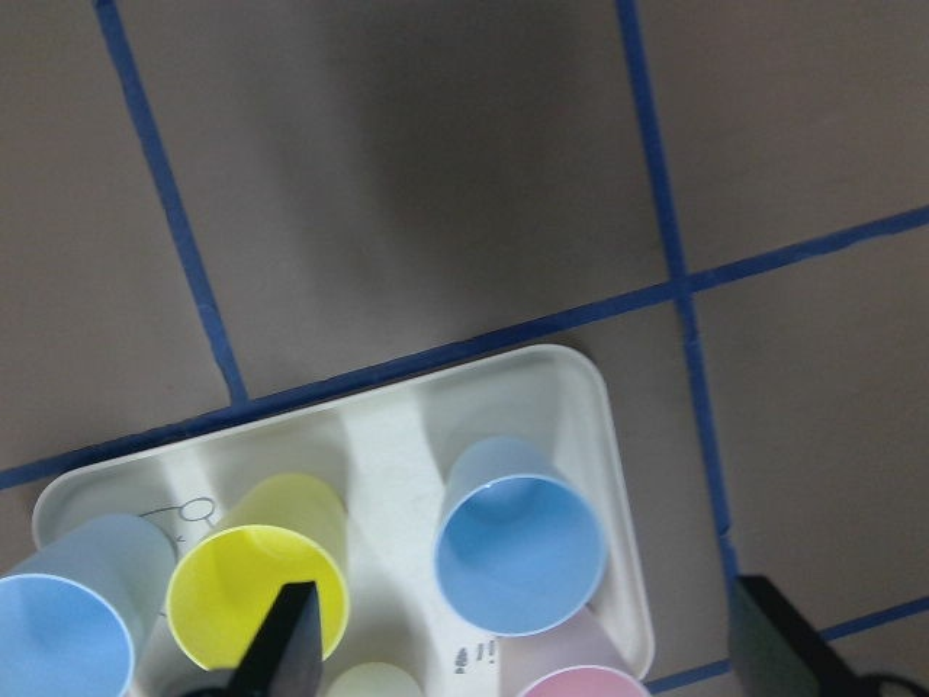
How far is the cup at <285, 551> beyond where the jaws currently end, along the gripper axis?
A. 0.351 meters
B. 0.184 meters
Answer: B
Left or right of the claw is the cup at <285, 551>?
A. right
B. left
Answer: B
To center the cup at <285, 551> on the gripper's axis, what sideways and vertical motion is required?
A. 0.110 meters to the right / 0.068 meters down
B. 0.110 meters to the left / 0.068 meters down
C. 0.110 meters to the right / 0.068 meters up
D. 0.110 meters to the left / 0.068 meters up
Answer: B
